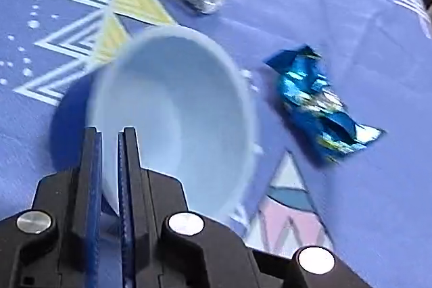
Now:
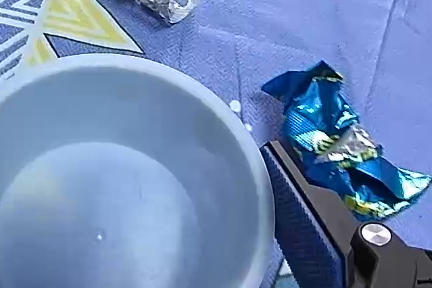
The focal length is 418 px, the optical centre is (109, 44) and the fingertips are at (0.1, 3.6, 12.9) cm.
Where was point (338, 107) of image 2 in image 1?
[314, 75]
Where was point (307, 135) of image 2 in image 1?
[294, 94]
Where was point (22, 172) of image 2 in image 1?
[113, 104]
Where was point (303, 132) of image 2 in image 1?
[291, 91]
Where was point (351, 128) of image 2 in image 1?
[323, 90]
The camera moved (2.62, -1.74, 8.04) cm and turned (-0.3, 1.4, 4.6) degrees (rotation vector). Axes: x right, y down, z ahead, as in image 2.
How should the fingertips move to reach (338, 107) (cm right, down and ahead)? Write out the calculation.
Match in image 1: (314, 75)
Lens distortion: too large to triangulate
Estimated depth: about 14.6 cm
Right of the camera: about 9.0 cm
Down from the camera: about 2.5 cm
From the fingertips = (right, down, depth) - fingertips = (9.0, 2.5, 14.6) - (0.1, 3.6, 12.9) = (8.9, -1.1, 1.7) cm
If I closed now, would that point be between the fingertips? no
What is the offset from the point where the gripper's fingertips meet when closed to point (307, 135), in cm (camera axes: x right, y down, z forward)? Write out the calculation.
Match in image 1: (294, 94)
Lens distortion: too large to triangulate
Estimated depth: about 15.1 cm
Right of the camera: about 7.9 cm
Down from the camera: about 3.6 cm
From the fingertips = (right, down, depth) - fingertips = (7.9, 3.6, 15.1) - (0.1, 3.6, 12.9) = (7.8, 0.0, 2.2) cm
If I closed now, would that point be between the fingertips? no
